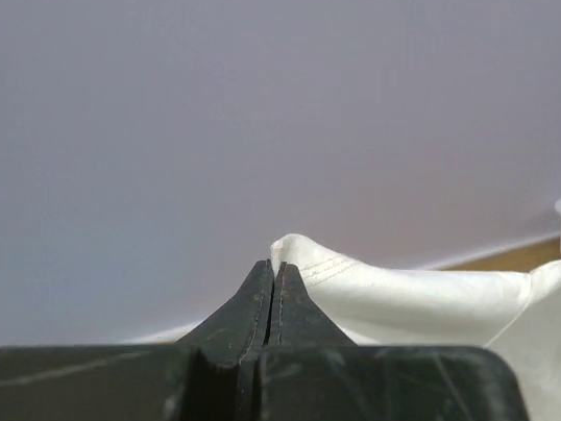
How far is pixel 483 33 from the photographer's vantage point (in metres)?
0.533

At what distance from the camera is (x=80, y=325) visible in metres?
0.578

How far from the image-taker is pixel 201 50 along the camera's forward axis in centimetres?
44.3

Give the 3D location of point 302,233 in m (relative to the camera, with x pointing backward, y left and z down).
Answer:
(-0.615, -0.034, 0.036)

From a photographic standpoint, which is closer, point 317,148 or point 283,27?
point 283,27

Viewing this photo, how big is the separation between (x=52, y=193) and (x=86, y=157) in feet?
0.193

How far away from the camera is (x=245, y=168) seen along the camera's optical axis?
1.739ft

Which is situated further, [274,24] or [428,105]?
[428,105]

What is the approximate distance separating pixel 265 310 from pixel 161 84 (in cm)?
40.6

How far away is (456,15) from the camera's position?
0.507 meters

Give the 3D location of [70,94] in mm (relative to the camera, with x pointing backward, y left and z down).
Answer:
(-427, 215, -119)

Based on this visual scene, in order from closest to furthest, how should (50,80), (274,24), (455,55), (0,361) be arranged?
(0,361) → (50,80) → (274,24) → (455,55)

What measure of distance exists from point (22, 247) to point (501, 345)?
1.716 feet

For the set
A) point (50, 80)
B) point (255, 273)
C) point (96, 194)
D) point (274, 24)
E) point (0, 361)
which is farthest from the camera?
point (96, 194)

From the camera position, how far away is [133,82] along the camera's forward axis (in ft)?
1.442

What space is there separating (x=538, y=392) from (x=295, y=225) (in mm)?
365

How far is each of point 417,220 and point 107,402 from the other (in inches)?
27.15

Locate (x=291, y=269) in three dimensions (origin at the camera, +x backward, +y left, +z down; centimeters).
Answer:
(-13.4, -0.4, 1.9)

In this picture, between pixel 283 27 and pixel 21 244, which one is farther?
pixel 21 244

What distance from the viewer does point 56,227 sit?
1.624 ft

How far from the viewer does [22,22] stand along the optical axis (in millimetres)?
389

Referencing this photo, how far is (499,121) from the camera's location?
2.033 ft

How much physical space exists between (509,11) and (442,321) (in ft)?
1.464
